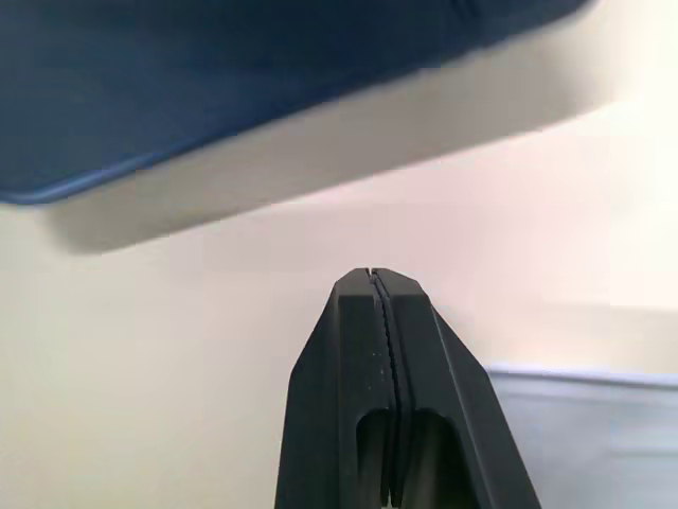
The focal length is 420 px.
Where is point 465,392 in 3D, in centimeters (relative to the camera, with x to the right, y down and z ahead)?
(2.0, 2.1, 6.2)

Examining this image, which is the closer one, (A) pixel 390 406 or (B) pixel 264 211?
(A) pixel 390 406

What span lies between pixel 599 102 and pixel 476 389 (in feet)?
0.382

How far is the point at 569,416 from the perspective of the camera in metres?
0.098

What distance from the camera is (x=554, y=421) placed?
0.319 feet

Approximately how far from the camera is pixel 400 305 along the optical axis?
0.244 ft

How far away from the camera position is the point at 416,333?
0.227ft

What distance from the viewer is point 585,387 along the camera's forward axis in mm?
100

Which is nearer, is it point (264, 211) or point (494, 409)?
point (494, 409)

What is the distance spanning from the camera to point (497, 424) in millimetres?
60

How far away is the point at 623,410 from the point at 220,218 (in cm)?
11.3

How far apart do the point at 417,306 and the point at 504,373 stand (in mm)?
42

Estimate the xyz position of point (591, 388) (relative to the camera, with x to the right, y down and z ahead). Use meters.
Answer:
(0.063, 0.033, 0.100)

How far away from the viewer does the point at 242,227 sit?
0.379ft

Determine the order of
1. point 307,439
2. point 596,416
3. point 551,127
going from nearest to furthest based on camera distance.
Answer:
1. point 307,439
2. point 596,416
3. point 551,127

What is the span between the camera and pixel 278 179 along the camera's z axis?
0.117m

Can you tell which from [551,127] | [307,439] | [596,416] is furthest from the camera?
[551,127]

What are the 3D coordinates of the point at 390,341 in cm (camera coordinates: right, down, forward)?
(0.9, 1.4, 6.8)

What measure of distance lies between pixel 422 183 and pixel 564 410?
6.8 cm

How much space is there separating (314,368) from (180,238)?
0.067m

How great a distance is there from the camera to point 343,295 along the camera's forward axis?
0.077m

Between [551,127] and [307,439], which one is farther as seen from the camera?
[551,127]
